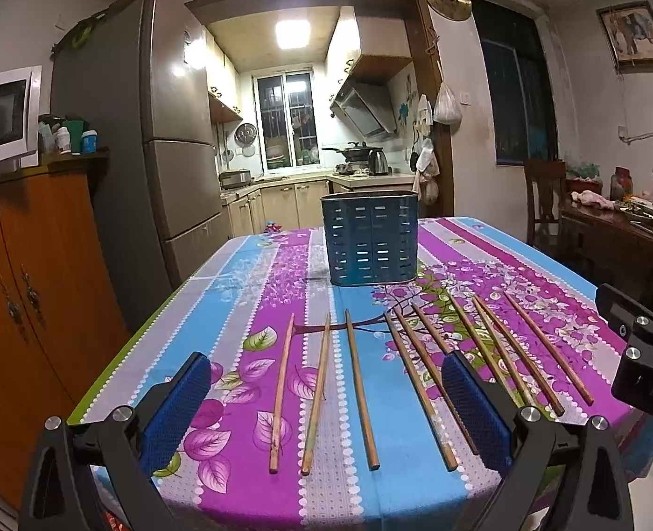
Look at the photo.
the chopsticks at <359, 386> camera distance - 25.6 centimetres
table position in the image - <242, 279>
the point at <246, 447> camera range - 19.9 centimetres
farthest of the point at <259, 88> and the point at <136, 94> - The point at <259, 88>
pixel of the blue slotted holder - <371, 244>
